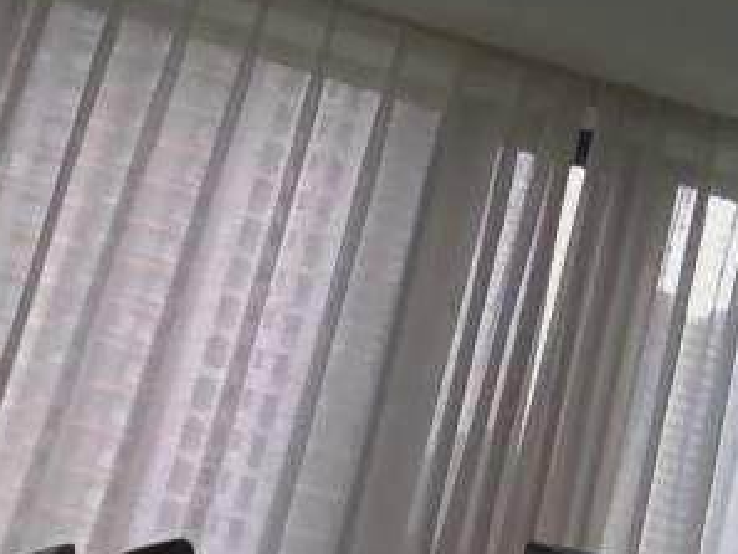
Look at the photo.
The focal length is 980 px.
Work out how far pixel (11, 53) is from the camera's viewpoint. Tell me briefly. About 254 cm.
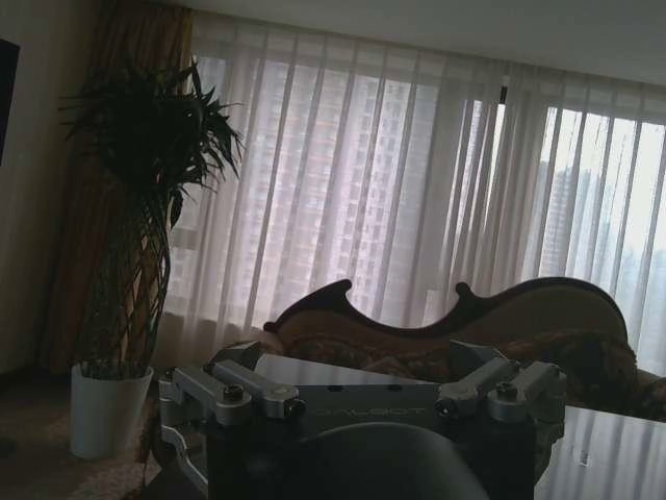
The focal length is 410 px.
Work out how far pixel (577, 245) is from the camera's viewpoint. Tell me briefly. About 254 cm.
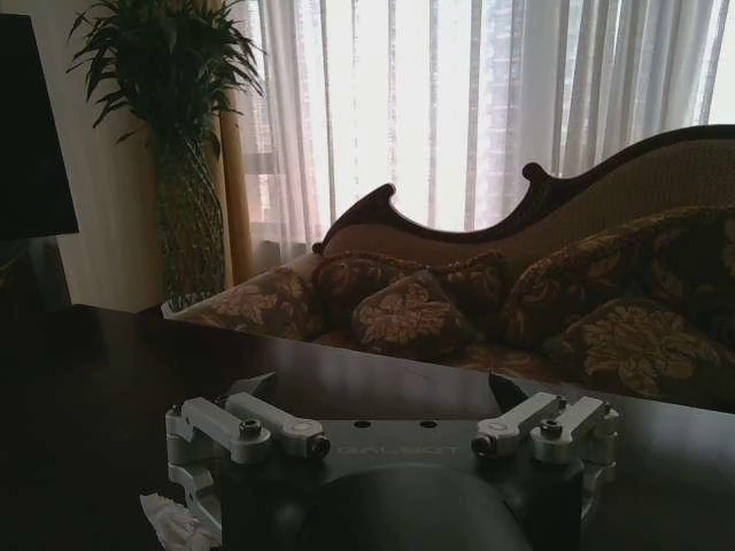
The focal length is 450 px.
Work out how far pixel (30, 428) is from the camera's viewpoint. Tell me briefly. About 44 cm.
